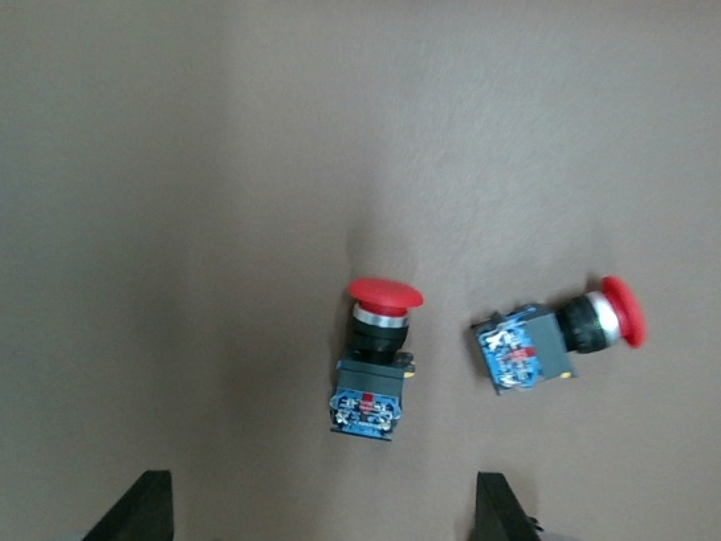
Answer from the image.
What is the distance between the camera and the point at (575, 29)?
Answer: About 10.2 in.
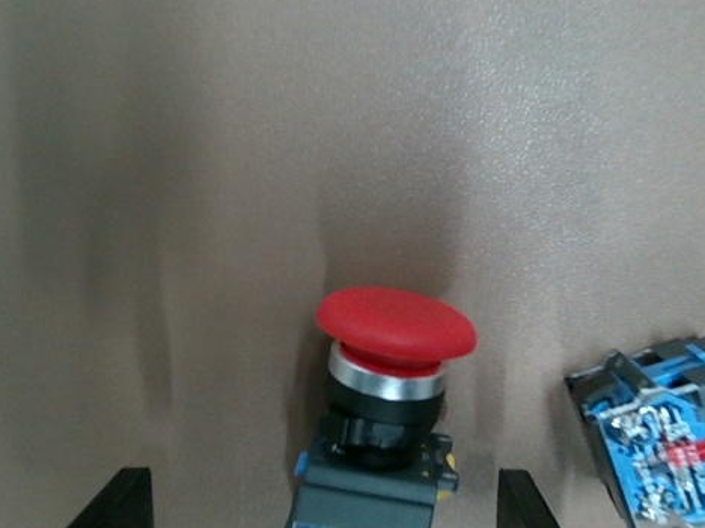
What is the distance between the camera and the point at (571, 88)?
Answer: About 5.8 in.
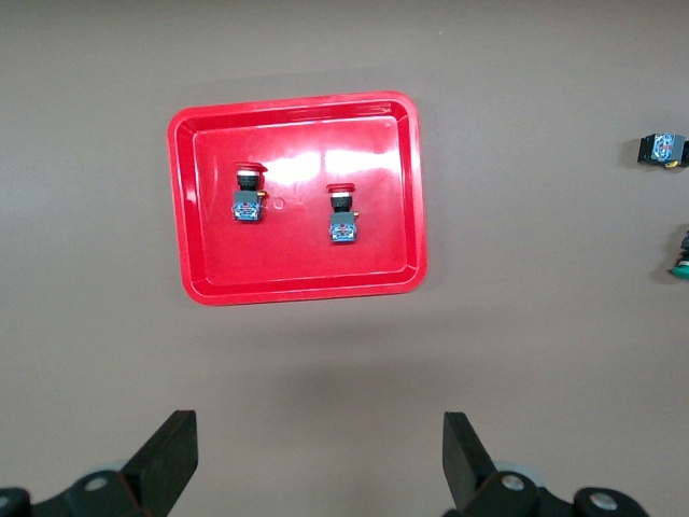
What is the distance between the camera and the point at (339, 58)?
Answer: About 22.1 in.
